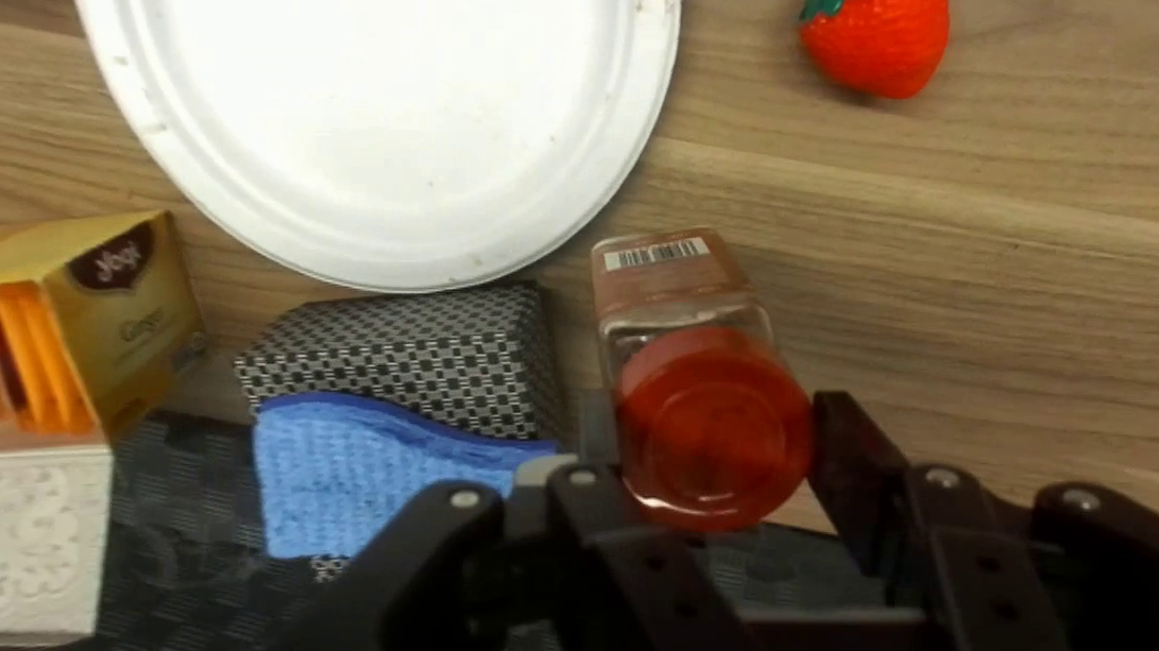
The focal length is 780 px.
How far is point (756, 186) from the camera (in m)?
0.31
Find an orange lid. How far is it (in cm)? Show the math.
Pixel: (715, 409)
Opposite edges: (711, 325), (719, 530)
Span in pixels = √((719 - 711)² + (530 - 325)²) = 205 px
Actual span ≈ 4.2 cm
Depth = focal length × actual span / span in pixels = 780 × 4.2 / 205 = 16.0 cm
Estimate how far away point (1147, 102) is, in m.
0.28
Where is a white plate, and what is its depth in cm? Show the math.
Pixel: (389, 98)
Opposite edges: (126, 118), (655, 118)
Span in pixels = 655 - 126 = 529 px
Actual span ≈ 20.3 cm
Depth = focal length × actual span / span in pixels = 780 × 20.3 / 529 = 29.9 cm
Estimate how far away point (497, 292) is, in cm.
31.4
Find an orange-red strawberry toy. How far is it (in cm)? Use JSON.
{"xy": [875, 7], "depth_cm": 23.7}
